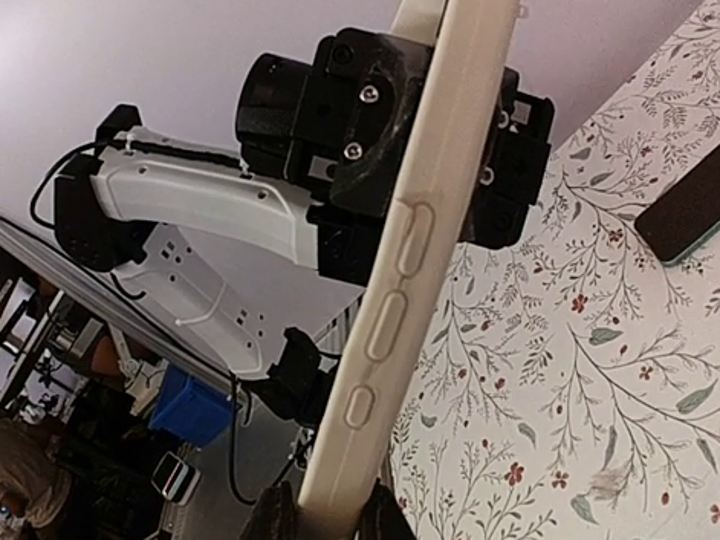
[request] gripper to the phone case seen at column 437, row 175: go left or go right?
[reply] For the phone case seen at column 437, row 175, it's right.
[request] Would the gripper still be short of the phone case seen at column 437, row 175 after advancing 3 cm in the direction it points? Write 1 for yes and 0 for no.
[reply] 0
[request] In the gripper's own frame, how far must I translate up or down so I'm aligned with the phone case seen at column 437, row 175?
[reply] It's 6.3 cm up in the gripper's frame.
